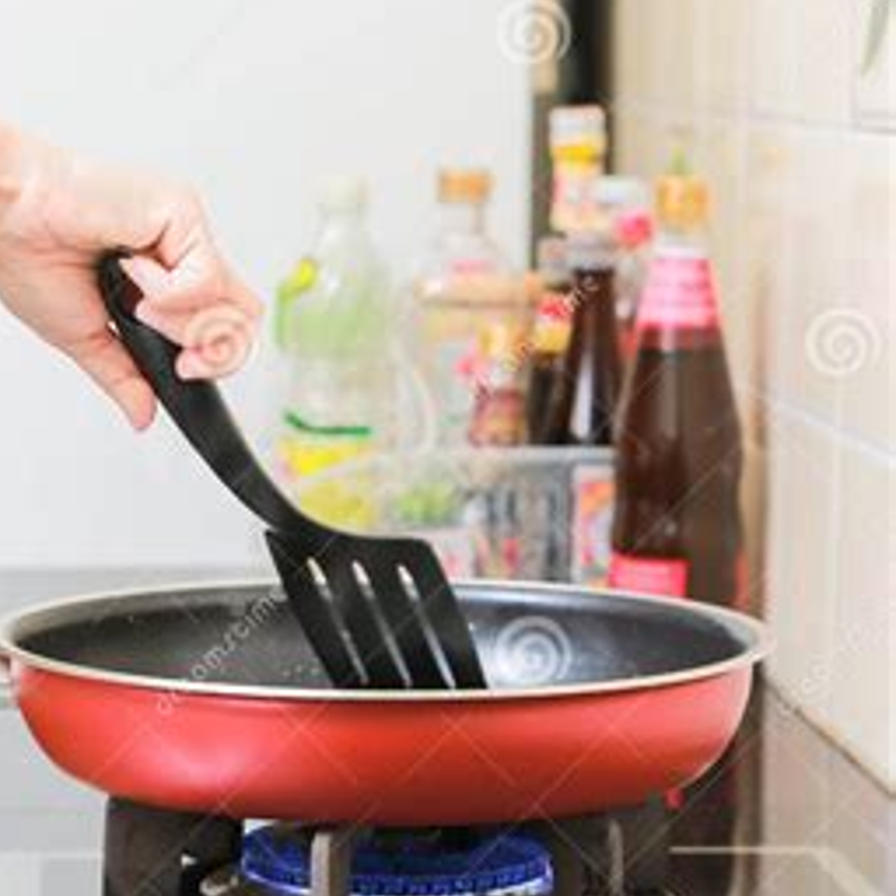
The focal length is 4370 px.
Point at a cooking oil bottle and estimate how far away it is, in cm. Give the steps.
Location: (337, 362)
Edges: (334, 523), (341, 180)
Size in the image = √((341 - 334)² + (523 - 180)²) = 343 px
True size ≈ 18.0 cm
Distance from the camera = focal length × true size / size in the image = 4370 × 18.0 / 343 = 229.3 cm
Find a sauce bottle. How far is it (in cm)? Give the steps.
Location: (680, 425)
Edges: (680, 176), (680, 593)
Size in the image = 593 - 176 = 417 px
True size ≈ 19.6 cm
Distance from the camera = focal length × true size / size in the image = 4370 × 19.6 / 417 = 205.4 cm
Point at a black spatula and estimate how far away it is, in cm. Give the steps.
Location: (316, 561)
Edges: (103, 260), (446, 687)
Size in the image = √((446 - 103)² + (687 - 260)²) = 548 px
True size ≈ 20.8 cm
Distance from the camera = focal length × true size / size in the image = 4370 × 20.8 / 548 = 165.9 cm
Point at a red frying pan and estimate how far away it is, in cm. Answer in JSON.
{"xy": [313, 733], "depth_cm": 152.5}
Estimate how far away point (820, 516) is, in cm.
196.3
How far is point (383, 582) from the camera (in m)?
1.655
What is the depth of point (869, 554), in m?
1.870
